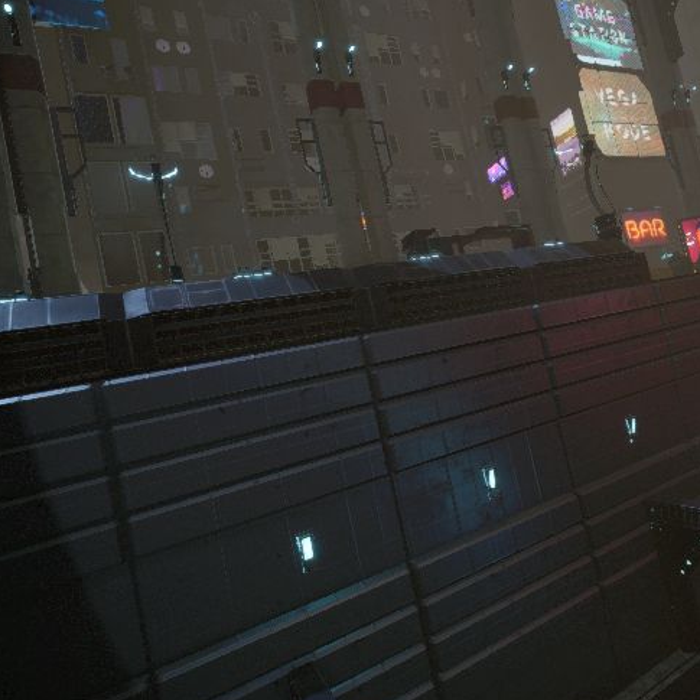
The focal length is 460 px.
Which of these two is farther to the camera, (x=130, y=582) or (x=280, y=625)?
(x=280, y=625)

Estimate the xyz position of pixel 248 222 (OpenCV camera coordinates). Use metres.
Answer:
(-4.86, -6.24, 22.99)

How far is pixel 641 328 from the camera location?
1578cm

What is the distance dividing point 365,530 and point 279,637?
9.58ft

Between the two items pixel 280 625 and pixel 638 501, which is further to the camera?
pixel 638 501

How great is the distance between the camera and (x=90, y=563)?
939 centimetres

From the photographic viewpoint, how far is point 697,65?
4732cm

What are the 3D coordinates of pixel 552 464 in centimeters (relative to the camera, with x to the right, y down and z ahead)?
(627, 351, 1385)

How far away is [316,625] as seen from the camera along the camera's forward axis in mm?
10654

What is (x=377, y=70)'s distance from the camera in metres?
26.9

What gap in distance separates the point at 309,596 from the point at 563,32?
38.8 meters

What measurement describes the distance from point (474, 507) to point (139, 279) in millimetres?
15759

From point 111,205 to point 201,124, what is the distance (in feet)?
21.4

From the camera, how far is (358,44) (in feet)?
84.7

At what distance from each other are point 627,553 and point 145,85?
85.4ft

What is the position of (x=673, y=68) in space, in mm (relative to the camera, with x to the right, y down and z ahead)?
(19414, -16867, 26119)

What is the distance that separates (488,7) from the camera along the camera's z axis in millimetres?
21321

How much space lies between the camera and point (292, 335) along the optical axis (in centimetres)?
1197

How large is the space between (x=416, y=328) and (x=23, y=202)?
11992 millimetres

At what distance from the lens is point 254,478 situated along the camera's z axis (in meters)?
10.8

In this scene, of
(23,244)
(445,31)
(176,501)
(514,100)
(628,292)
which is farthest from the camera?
(23,244)

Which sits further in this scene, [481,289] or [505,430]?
[481,289]

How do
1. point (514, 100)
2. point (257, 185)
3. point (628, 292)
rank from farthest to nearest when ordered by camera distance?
point (257, 185) > point (514, 100) > point (628, 292)
